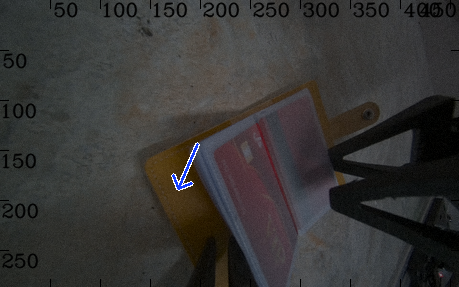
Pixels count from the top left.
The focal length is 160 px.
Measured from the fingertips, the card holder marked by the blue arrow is 40 millimetres away.
